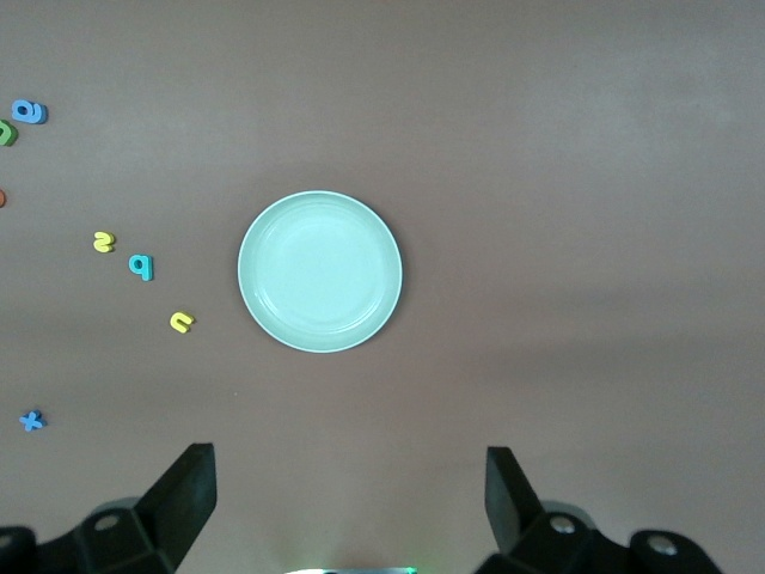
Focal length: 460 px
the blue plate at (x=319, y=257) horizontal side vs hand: left
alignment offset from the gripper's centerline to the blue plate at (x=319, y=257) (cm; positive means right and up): [-7, 5]
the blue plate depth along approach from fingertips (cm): 42
